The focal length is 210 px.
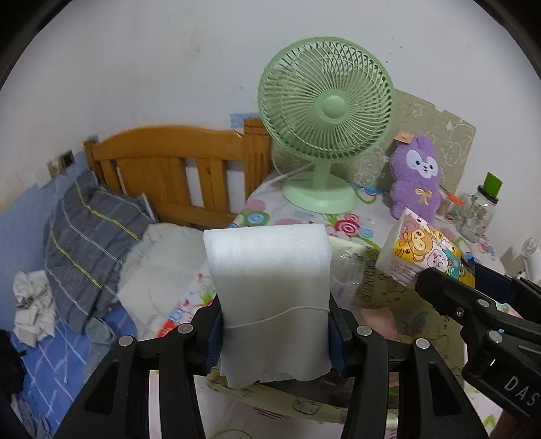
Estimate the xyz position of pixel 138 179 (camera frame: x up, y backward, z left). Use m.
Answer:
(0.213, -0.658, 0.511)

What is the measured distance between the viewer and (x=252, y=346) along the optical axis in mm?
93

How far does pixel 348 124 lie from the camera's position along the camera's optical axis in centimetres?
24.3

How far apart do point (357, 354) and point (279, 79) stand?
30.1 centimetres

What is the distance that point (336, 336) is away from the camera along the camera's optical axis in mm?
80

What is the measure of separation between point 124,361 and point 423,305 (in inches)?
9.82

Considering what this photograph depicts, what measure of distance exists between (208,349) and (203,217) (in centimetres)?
65.5

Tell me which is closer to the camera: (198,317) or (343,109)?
(198,317)

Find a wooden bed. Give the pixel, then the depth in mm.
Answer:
(175, 169), 590 mm

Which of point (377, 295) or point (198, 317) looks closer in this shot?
point (198, 317)

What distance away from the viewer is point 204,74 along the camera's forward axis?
1.327 ft

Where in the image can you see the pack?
[429, 250]

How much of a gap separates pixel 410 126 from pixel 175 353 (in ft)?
1.827

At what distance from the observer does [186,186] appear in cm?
63.5

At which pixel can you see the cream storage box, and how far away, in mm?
(284, 401), 84 mm

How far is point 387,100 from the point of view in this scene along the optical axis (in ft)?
0.721

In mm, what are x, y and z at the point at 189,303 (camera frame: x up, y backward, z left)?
(-82, -226, 98)

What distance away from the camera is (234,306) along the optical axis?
92 mm

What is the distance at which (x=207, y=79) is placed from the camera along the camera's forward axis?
41.3cm

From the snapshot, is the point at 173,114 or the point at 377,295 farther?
the point at 173,114
